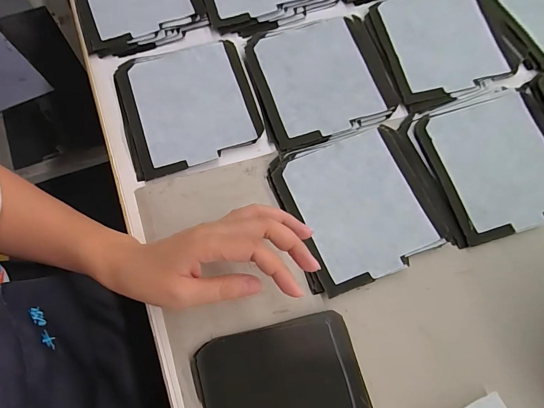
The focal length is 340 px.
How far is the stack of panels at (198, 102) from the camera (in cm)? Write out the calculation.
Edges: (124, 128), (251, 90)
Real span ≈ 13.7 cm
Span in pixels = √((251 − 124)² + (128 − 90)²) = 133 px
Depth = focal length × real span ÷ span in pixels = 340 × 13.7 ÷ 133 = 35.0 cm
